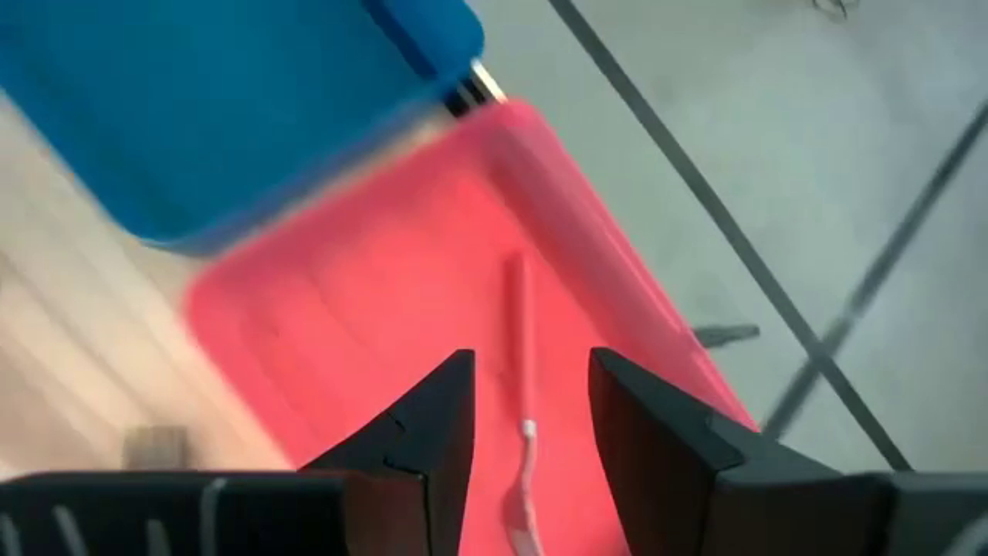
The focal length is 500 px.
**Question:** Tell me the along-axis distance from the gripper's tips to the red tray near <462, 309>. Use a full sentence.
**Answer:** Projected onto the approach axis, the distance from the fingertips to the red tray near <462, 309> comes to 0.165 metres.

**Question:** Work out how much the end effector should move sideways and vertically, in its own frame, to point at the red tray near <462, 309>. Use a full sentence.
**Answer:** To line the gripper up with the red tray near <462, 309> in its own frame, it should move 0.027 metres to the left and 0.059 metres down.

